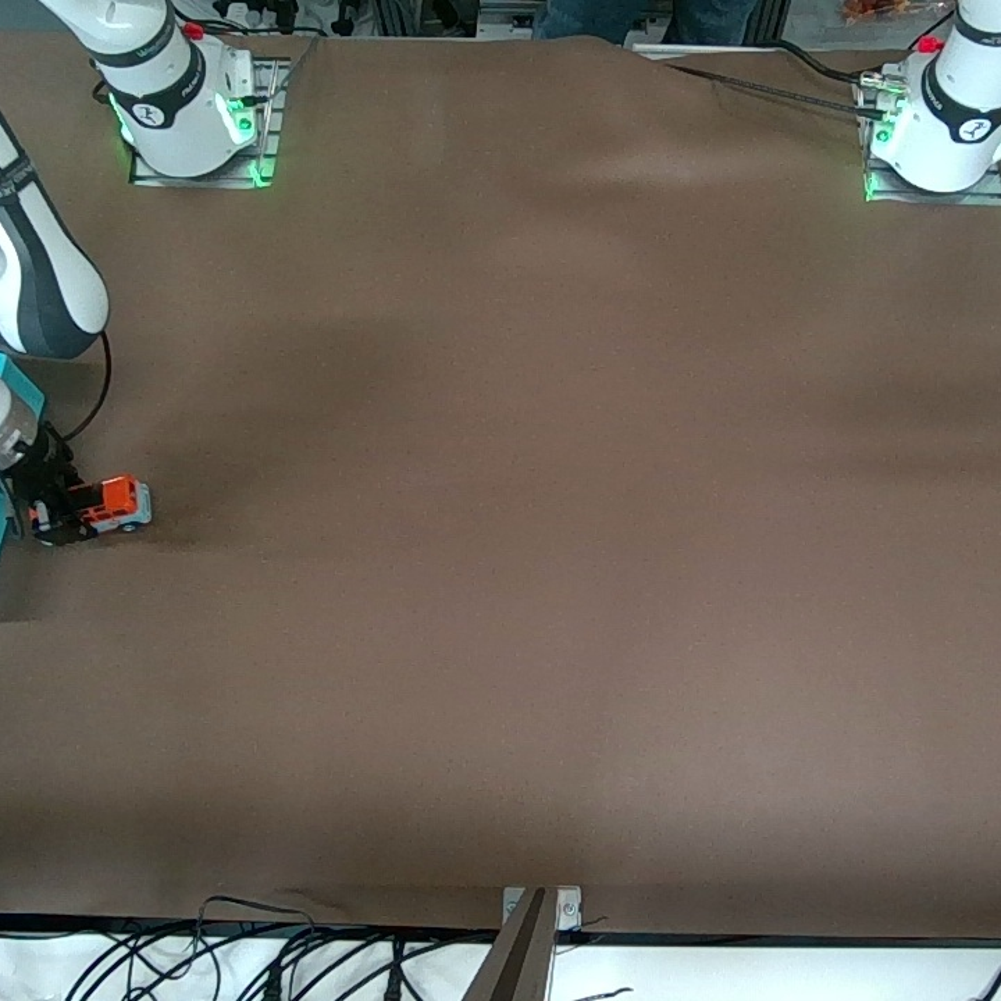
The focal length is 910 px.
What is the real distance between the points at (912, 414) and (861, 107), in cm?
46.4
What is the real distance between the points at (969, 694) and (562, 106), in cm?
93.6
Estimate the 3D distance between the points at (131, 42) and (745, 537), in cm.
92.6
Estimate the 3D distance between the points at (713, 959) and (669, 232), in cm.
88.5
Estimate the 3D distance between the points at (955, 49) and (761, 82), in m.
0.289
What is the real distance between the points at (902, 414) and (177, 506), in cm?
90.5
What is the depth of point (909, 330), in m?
1.177
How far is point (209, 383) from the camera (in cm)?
115.3
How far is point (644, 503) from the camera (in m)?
1.103
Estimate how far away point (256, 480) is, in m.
1.117
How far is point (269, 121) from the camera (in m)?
1.284
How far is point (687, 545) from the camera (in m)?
1.087
